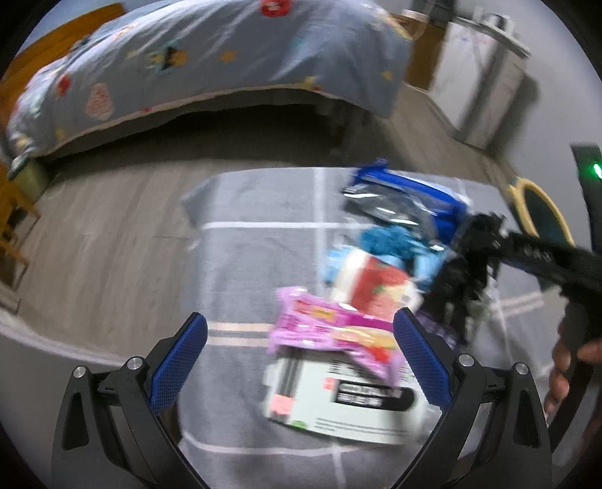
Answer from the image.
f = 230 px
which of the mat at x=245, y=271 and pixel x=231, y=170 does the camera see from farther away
pixel x=231, y=170

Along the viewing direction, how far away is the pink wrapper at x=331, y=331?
6.7 inches

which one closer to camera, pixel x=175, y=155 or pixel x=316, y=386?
pixel x=316, y=386

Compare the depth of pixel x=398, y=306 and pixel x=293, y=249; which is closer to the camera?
pixel x=398, y=306

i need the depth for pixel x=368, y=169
10.8 inches

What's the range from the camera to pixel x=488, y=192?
12.6 inches

